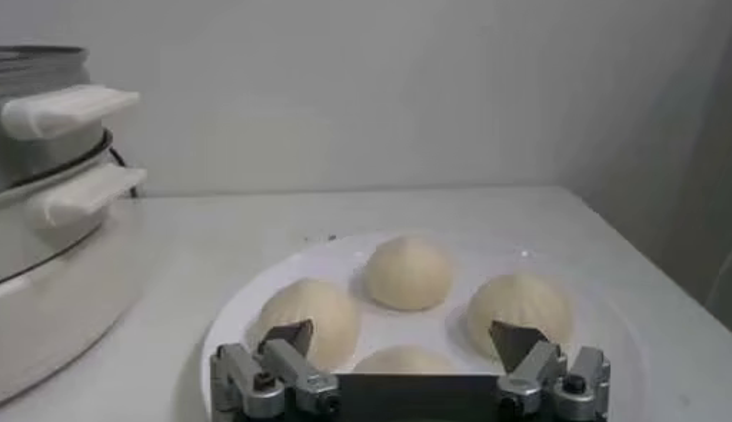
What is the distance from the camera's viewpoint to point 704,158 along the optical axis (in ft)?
2.054

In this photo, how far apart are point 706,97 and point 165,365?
27.45 inches

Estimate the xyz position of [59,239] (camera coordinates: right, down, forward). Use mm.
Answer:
(-222, 21, 344)

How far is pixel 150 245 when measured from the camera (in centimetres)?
55.9

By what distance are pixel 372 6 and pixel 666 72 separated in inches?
15.02

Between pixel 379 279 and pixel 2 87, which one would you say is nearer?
pixel 2 87

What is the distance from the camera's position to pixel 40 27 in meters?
0.592

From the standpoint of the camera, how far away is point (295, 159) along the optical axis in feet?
2.104

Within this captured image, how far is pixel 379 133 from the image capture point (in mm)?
625

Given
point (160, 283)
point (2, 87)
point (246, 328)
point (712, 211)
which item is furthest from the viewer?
point (712, 211)

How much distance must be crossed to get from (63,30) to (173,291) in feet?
1.233

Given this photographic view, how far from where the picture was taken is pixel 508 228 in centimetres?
60.4

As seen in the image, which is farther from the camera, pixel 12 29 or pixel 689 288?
pixel 689 288

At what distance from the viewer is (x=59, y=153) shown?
0.335 meters

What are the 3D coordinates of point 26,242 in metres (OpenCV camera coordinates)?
(-0.224, 0.021, 0.314)

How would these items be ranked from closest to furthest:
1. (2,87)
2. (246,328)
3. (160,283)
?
(2,87) < (246,328) < (160,283)

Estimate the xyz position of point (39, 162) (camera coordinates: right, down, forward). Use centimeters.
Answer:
(-21.8, -3.2, 31.8)

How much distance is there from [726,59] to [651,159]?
0.146m

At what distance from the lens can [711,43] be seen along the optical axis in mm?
567

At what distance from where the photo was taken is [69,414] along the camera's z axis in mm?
326

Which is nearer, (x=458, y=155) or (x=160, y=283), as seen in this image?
(x=160, y=283)

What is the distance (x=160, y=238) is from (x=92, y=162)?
0.222 metres

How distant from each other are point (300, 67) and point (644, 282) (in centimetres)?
46.6
